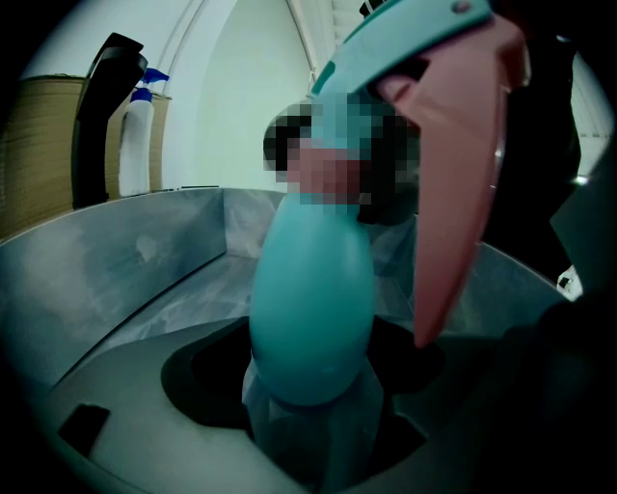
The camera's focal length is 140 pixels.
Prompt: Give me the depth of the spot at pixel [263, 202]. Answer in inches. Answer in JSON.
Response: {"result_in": 9.9}

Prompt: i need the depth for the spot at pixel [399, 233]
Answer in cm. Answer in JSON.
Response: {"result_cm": 22.8}

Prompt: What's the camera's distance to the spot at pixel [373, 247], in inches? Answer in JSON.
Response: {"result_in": 9.7}

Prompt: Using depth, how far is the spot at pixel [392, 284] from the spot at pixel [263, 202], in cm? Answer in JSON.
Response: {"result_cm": 27.8}

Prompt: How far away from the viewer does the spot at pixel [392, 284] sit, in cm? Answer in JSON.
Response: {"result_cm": 24.0}

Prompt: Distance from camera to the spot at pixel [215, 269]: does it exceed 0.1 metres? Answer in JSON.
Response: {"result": true}

